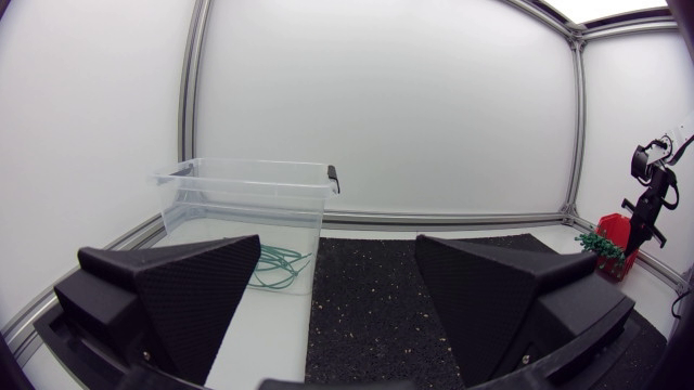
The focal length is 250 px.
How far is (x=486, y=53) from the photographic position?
57.1cm

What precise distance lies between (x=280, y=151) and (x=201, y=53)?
0.360 metres

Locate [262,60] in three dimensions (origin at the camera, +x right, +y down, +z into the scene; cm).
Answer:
(-19.0, -30.1, 56.5)

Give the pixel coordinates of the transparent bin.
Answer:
(244,190)

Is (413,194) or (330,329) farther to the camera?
(413,194)

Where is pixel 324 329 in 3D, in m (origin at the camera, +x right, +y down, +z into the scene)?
(-0.015, 0.185, 0.256)

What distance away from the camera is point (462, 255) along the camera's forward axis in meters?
0.072

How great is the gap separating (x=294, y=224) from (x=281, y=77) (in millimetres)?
423

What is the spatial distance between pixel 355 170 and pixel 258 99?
311mm

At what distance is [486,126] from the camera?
0.617 m

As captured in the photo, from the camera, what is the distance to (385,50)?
0.569m

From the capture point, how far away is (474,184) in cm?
64.9

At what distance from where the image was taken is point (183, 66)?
50.7 cm

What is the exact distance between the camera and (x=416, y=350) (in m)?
0.220

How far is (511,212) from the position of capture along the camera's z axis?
67.1cm

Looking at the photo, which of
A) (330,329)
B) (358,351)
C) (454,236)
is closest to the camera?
(358,351)

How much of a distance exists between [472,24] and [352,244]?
707 millimetres
